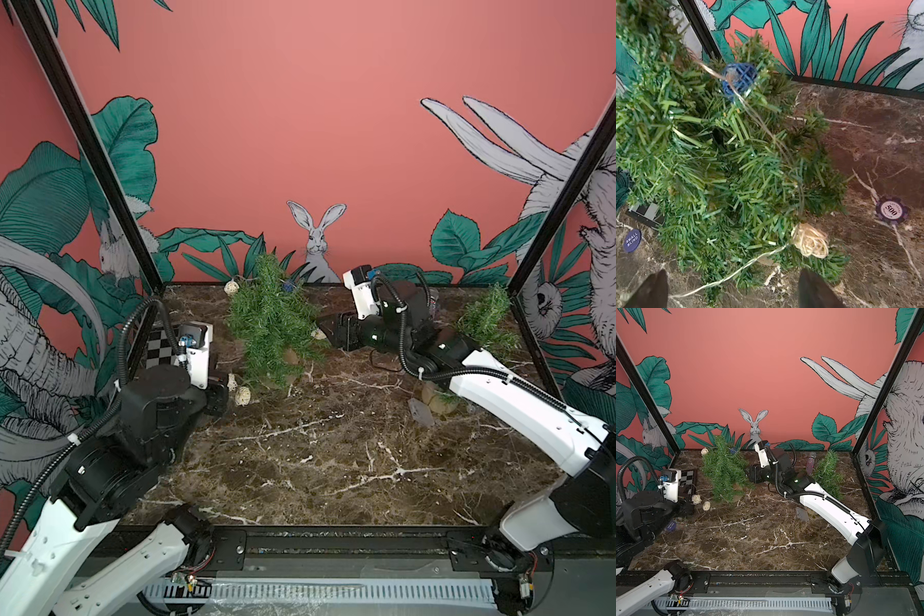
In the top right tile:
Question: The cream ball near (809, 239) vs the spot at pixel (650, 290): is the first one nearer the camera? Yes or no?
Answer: no

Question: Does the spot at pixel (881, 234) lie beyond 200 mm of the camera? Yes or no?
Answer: yes

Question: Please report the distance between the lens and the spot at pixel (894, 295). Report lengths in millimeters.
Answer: 339 mm

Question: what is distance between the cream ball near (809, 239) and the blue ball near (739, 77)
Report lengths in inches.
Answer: 5.2 in

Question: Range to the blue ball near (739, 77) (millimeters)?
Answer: 172 mm

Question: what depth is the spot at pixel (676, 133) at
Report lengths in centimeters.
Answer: 15.9 cm

